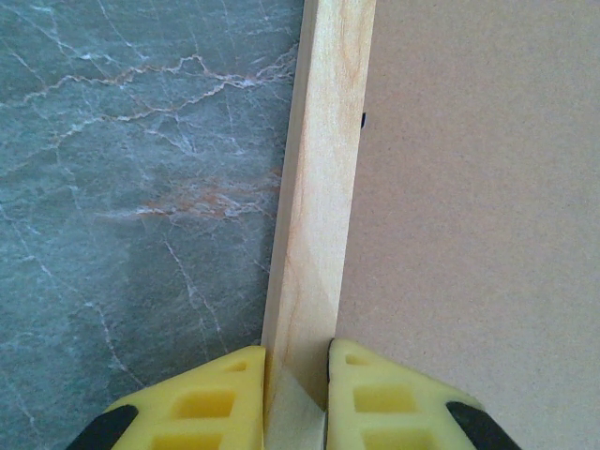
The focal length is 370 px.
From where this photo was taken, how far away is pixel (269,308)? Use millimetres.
95 millimetres
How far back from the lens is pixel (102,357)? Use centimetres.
9 centimetres
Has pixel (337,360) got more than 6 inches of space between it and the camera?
no
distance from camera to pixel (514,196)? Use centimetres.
12 centimetres
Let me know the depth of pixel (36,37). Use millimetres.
83 millimetres
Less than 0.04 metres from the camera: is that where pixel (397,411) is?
no
